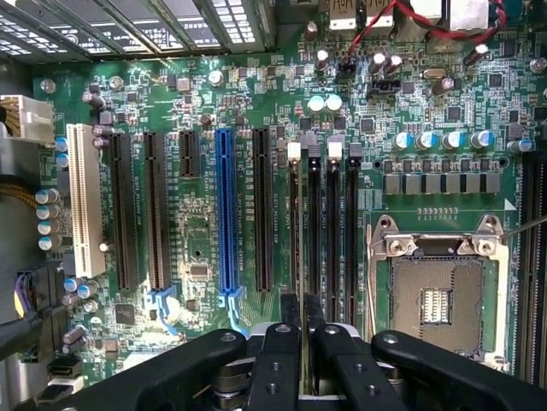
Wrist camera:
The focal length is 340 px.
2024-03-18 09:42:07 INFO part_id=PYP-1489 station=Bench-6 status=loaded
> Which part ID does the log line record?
The log line records part ID PYP-1489.
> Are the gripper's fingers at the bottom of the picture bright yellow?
No, the gripper's fingers are black.
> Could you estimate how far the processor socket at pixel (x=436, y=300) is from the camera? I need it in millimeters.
186 mm
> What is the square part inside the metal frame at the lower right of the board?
It is a processor socket.
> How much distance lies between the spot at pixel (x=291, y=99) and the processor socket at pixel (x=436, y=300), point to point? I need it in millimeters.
137 mm
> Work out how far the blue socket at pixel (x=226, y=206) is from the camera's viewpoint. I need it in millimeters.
183 mm
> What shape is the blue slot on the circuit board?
It is a long, narrow rectangle.
